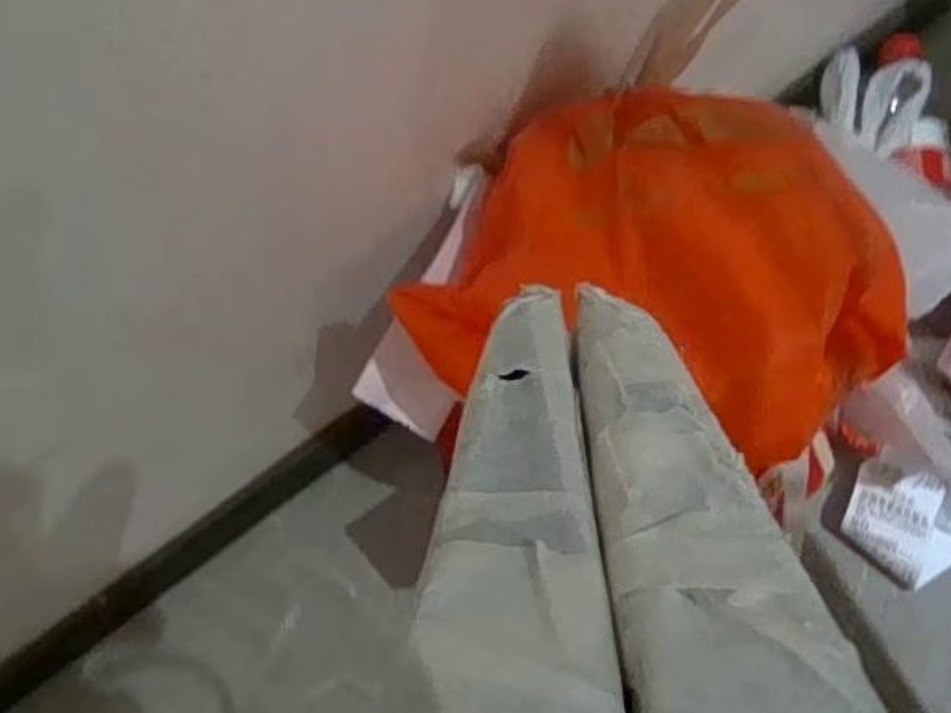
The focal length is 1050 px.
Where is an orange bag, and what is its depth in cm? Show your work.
Position in the image: (672, 198)
Endpoints: (545, 113), (817, 429)
Size in the image = √((817 - 545)² + (429 - 113)²) = 417 px
Physical size ≈ 20.0 cm
Distance from the camera = focal length · physical size / size in the image = 1050 · 20.0 / 417 = 50.4 cm
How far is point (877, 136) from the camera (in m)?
0.781
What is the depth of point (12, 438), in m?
0.481
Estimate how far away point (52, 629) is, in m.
0.673
